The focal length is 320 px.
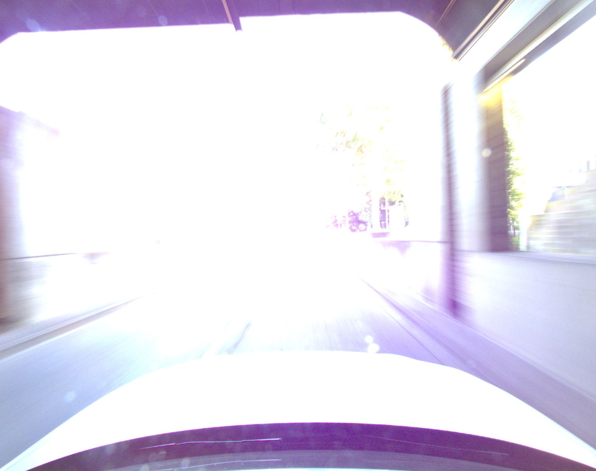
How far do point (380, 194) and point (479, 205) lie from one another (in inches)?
796

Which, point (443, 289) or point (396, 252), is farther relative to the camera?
point (396, 252)

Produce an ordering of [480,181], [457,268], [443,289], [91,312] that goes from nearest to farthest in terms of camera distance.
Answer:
[480,181], [457,268], [443,289], [91,312]

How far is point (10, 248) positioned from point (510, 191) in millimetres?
7913

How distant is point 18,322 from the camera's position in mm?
5466

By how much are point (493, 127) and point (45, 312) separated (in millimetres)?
8051

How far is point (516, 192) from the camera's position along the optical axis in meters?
4.35

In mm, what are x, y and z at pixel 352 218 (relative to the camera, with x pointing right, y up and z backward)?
(9347, 2835, -52544)

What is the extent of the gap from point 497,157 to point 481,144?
10.6 inches

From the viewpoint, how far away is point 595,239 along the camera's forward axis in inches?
97.3

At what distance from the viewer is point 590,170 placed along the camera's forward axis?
2.45 metres

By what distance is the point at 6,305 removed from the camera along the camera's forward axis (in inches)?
211

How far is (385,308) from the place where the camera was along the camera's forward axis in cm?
657

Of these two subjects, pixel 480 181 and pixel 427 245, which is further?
pixel 427 245

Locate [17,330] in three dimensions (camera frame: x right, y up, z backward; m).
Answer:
(-4.72, -1.57, -5.37)

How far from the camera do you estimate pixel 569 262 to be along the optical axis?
2.78m

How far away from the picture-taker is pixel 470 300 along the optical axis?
4.42 m

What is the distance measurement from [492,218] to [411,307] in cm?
238

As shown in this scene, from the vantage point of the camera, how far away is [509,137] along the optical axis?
13.7ft

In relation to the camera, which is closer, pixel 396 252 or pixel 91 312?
pixel 91 312

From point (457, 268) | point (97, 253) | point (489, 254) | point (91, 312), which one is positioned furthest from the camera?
point (97, 253)

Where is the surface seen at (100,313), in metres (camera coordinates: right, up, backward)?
(-4.12, -1.60, -6.67)

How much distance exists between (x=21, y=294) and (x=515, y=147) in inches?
318
